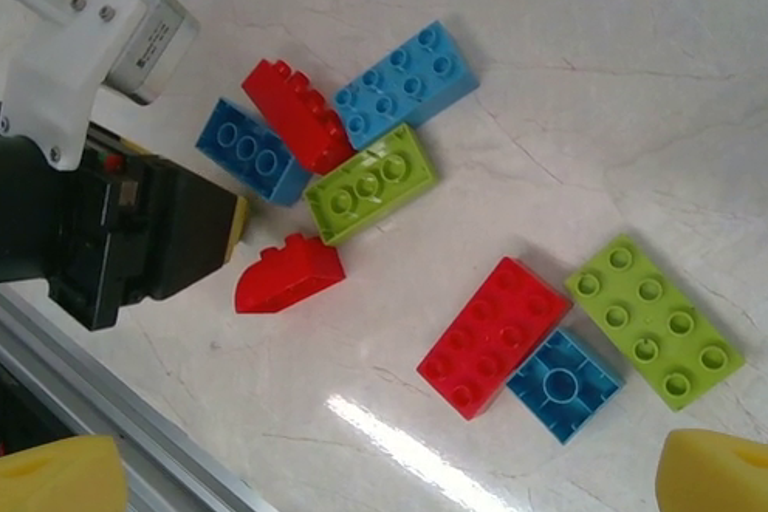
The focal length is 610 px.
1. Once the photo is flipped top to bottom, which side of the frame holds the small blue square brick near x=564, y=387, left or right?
right
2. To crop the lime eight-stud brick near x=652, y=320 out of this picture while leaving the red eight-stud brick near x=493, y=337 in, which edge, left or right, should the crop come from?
right
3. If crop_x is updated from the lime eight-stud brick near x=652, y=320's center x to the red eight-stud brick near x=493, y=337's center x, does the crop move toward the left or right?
left
